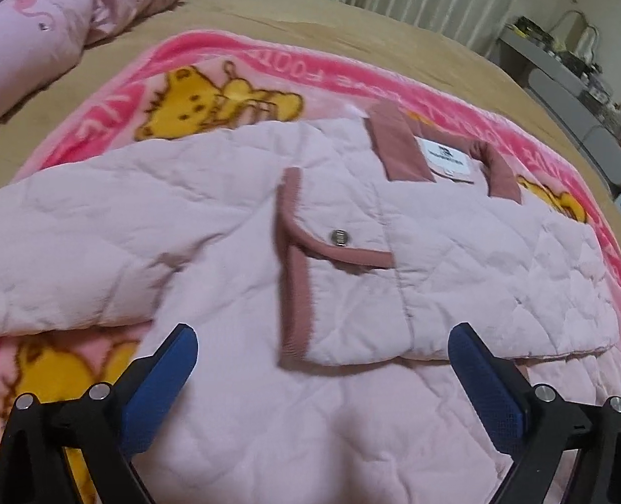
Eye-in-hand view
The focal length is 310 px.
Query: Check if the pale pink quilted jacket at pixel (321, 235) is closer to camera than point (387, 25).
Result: Yes.
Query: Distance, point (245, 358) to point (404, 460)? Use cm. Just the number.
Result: 11.4
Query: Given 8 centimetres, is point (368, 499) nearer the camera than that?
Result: No.
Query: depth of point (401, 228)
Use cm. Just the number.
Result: 22.2
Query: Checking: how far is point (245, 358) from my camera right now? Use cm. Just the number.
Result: 17.1
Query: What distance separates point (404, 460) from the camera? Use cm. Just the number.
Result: 14.7
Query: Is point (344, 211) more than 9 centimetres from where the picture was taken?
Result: Yes.
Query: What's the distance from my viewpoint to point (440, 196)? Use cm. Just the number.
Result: 25.3
